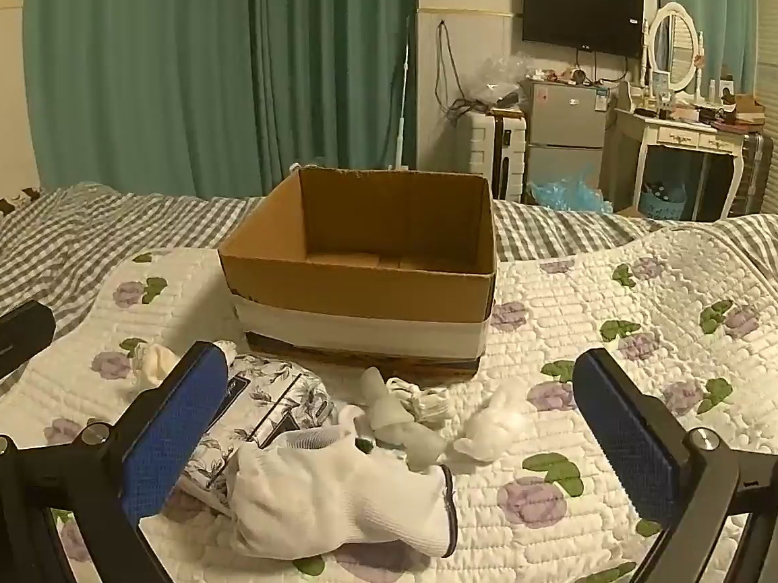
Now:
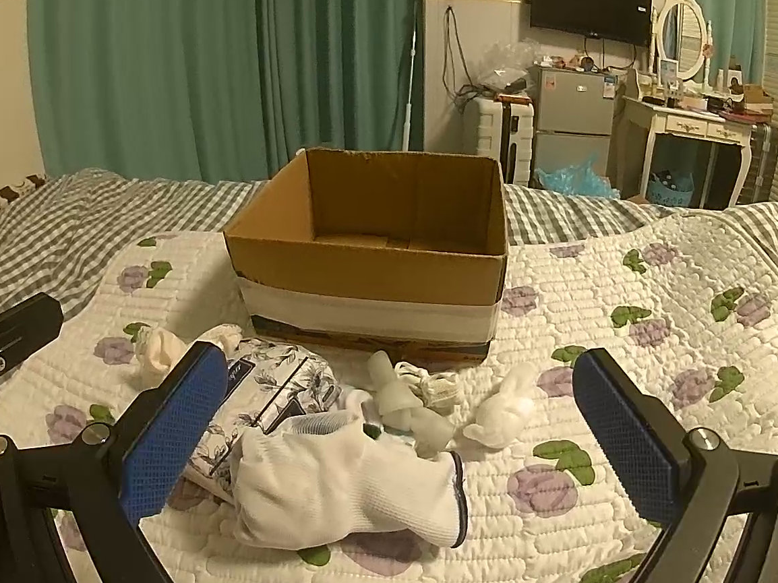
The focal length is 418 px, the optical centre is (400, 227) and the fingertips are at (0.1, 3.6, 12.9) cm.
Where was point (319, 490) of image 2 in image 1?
[313, 502]
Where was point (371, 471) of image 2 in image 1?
[363, 484]
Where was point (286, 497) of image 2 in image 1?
[281, 509]
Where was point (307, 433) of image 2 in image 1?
[301, 447]
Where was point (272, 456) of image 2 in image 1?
[267, 470]
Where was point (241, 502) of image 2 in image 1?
[237, 513]
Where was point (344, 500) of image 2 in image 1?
[337, 512]
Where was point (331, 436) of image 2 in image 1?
[324, 450]
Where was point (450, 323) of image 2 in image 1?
[441, 340]
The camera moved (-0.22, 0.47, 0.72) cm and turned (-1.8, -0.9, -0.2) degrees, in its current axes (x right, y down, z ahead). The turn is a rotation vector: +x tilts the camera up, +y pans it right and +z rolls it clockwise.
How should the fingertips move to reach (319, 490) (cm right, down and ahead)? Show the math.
Match in image 1: (313, 502)
Lens distortion: too large to triangulate
Estimated depth ~ 16.1 cm
Right of the camera ~ -3.7 cm
Down from the camera ~ 12.1 cm
From the fingertips = (right, down, depth) - fingertips = (-3.7, 12.1, 16.1) - (0.1, 3.6, 12.9) = (-3.8, 8.5, 3.2) cm
Would the fingertips close on that exact spot? no
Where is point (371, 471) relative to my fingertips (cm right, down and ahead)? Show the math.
Match in image 1: (363, 484)
Lens distortion: too large to triangulate
Estimated depth ~ 17.8 cm
Right of the camera ~ -1.4 cm
Down from the camera ~ 11.9 cm
From the fingertips = (right, down, depth) - fingertips = (-1.4, 11.9, 17.8) - (0.1, 3.6, 12.9) = (-1.5, 8.3, 4.9) cm
Would the fingertips close on that exact spot? no
